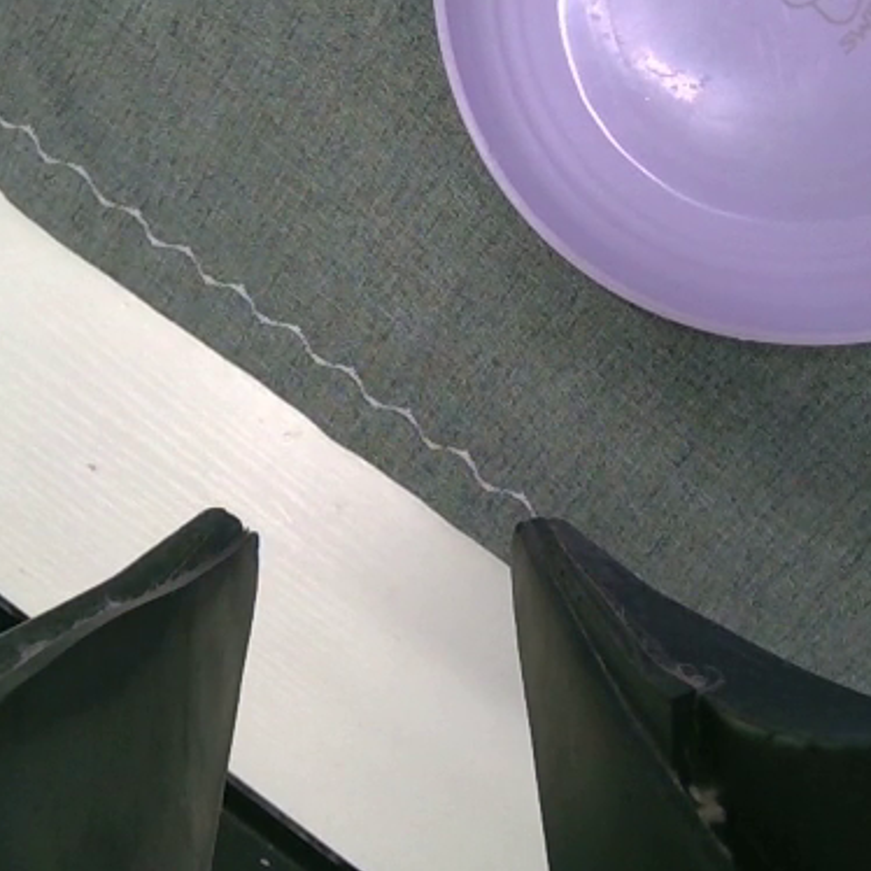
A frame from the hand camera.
Distance between end-effector fingertips and the purple plate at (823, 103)?
a: 0.183 meters
b: 0.111 meters
-> a: 0.183 meters
Quick check: fingertips to the placemat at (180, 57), along the approach axis, how far?
a: 0.359 meters
b: 0.186 meters
c: 0.050 meters
d: 0.096 meters
-> b: 0.186 meters
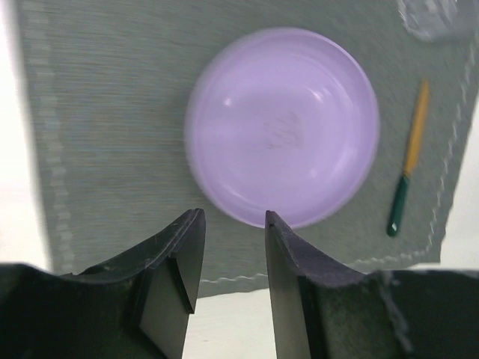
Distance between end-effector fingertips and the purple plate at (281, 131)?
a: 0.325 meters
b: 0.106 meters
c: 0.186 meters
-> c: 0.186 meters
Quick check: fingertips to the grey placemat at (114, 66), along the approach axis, how far?
a: 0.316 meters
b: 0.170 meters
-> b: 0.170 meters
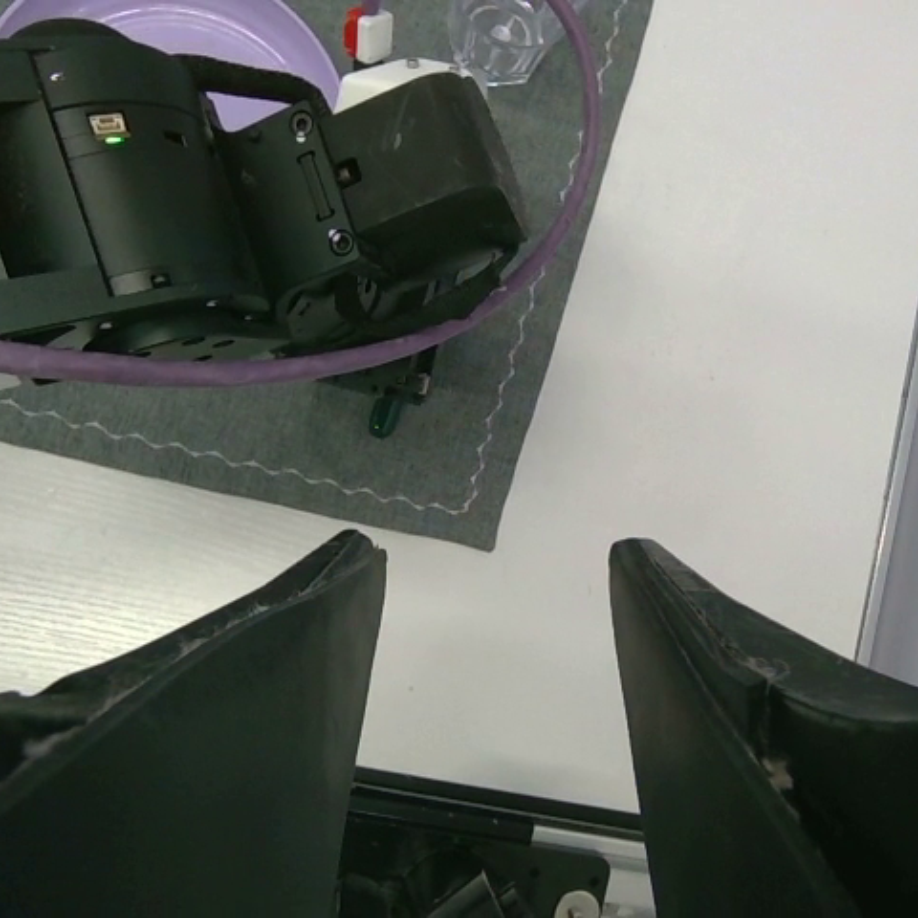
Distance between end-effector fingertips and the purple plate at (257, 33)?
a: 0.425 meters
b: 0.853 meters
-> a: 0.425 meters
